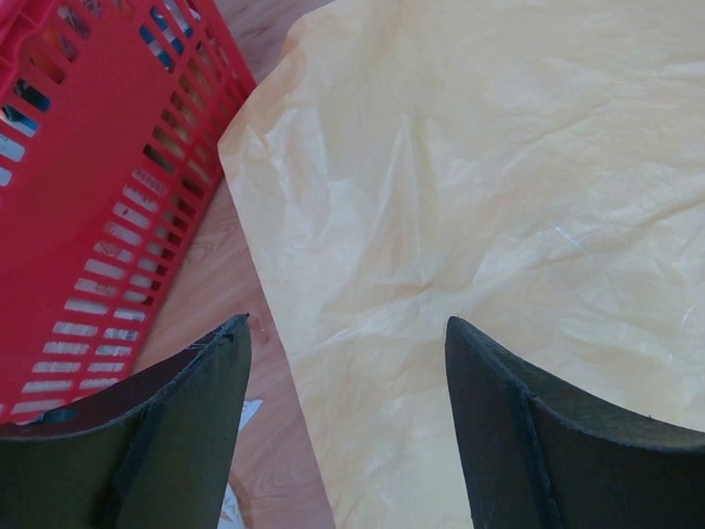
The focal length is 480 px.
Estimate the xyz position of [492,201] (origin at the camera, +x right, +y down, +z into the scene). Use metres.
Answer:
(0.109, -0.049, 0.369)

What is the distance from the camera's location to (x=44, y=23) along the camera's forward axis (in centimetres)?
24.1

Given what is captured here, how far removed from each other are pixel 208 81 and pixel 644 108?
13.32 inches

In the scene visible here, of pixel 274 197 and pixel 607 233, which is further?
pixel 274 197

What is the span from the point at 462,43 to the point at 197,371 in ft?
1.31

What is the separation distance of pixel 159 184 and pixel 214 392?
304 millimetres

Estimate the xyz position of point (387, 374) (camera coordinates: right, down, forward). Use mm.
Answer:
(26, 82, 355)

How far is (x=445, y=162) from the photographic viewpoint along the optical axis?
386mm

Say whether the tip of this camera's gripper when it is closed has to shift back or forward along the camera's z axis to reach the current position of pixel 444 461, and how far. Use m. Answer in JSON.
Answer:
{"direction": "forward", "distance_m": 0.178}

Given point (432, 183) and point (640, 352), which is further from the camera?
point (432, 183)

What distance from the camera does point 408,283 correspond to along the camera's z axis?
371mm

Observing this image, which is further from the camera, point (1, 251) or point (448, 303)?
point (448, 303)

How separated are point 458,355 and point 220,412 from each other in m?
0.06

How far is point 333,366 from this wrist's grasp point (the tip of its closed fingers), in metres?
0.23

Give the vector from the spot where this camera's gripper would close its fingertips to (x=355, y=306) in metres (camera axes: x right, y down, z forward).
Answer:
(0.004, 0.015, 0.227)

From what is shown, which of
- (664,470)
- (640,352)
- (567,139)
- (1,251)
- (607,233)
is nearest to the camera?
(664,470)

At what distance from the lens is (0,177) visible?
0.26m

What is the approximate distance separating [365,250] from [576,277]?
0.516ft

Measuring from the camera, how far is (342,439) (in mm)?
348

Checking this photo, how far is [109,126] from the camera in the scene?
1.011ft

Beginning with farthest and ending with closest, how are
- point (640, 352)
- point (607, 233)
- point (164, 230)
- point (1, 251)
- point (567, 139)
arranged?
point (164, 230) → point (567, 139) → point (607, 233) → point (640, 352) → point (1, 251)

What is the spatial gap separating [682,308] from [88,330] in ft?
1.37

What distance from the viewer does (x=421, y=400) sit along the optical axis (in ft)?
1.12

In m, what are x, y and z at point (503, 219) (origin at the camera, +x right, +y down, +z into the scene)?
(0.115, -0.034, 0.362)

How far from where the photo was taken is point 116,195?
1.093 feet

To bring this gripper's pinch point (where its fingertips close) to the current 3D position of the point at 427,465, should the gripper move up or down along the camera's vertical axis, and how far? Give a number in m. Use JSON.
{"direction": "down", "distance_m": 0.121}

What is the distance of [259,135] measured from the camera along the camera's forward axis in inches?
15.22
